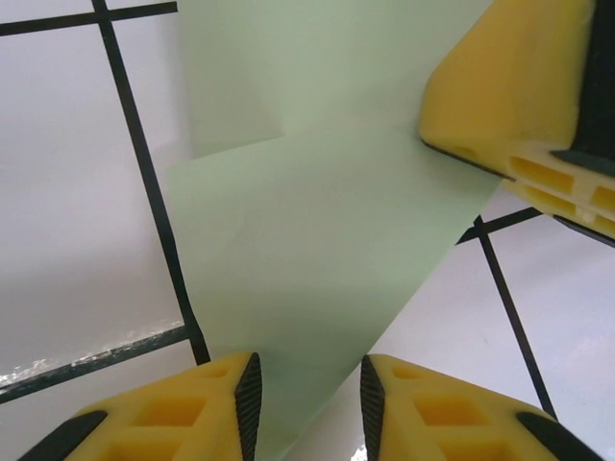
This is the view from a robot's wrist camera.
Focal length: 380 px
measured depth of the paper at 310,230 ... 11.6 centimeters
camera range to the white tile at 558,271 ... 13.6 centimeters
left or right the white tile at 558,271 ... right
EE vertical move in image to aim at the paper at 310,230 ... up
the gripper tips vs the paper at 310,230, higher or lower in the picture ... lower
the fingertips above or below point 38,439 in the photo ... above
